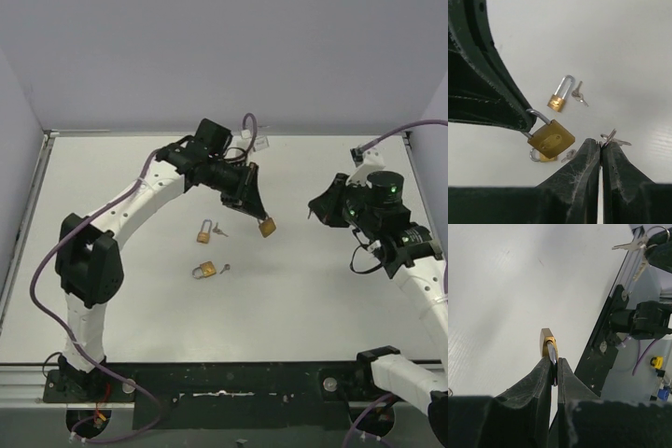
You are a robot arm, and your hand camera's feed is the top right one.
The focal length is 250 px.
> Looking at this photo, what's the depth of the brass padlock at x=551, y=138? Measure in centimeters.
25.4 centimeters
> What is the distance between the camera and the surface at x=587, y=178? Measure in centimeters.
8.6 centimeters
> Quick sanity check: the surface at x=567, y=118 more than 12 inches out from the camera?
yep
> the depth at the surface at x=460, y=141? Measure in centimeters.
63.1 centimeters
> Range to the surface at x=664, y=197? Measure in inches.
1.3 inches
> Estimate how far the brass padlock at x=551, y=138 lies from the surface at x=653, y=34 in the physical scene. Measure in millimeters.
294 millimeters
